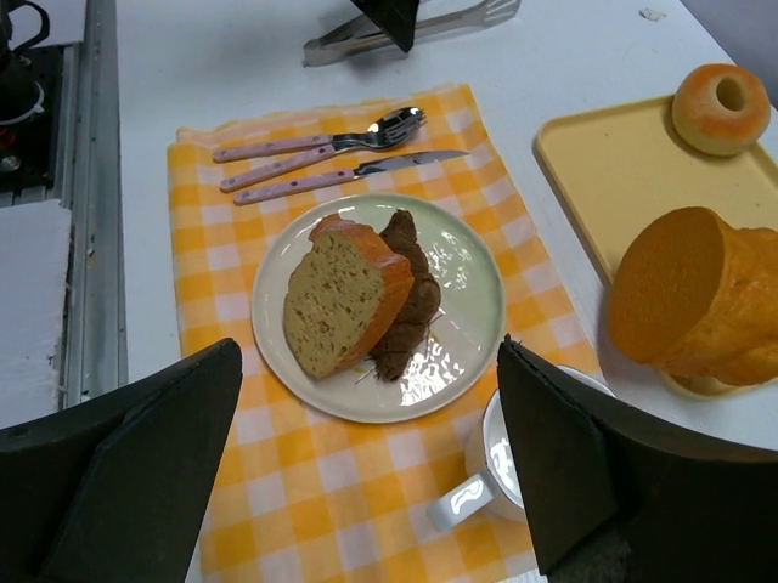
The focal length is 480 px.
How far ahead of your fingertips is the tan slice near (349, 286), counting only the way the gripper faces? Answer in cm. Answer in a sentence. -> Counting only the direction the gripper points, the tan slice near (349, 286) is ahead of the jaw tips by 12.8cm.
Could you tell me how far to the left or right the tan slice near (349, 286) is from the fingers? Answer in cm. Answer in a sentence. -> The lateral offset of the tan slice near (349, 286) from the gripper fingertips is 2.1cm left.
